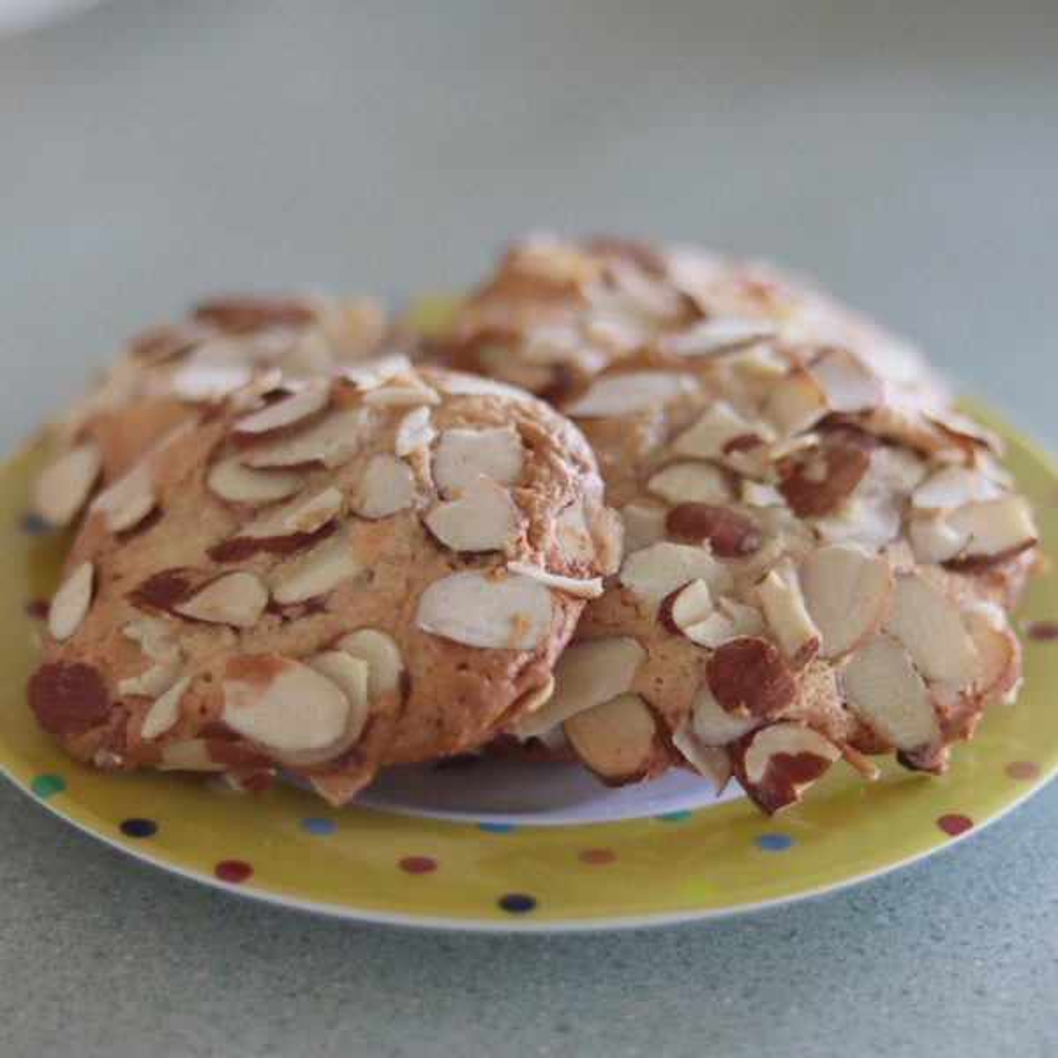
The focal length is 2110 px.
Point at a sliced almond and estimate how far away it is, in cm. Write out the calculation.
Pixel: (487, 610)
Opposite edges: (418, 603), (551, 618)
Span in pixels = √((551 − 418)² + (618 − 603)²) = 134 px
Actual span ≈ 1.6 cm
Distance = focal length × actual span ÷ span in pixels = 2110 × 1.6 ÷ 134 = 25.2 cm
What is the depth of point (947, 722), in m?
0.268
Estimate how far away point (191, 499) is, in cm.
28.1
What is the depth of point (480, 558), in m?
0.261
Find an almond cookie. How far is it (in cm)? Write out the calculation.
Pixel: (325, 582)
Opposite edges: (29, 688), (600, 482)
Span in pixels = √((600 − 29)² + (688 − 482)²) = 607 px
Actual span ≈ 7.7 cm
Distance = focal length × actual span ÷ span in pixels = 2110 × 7.7 ÷ 607 = 26.8 cm
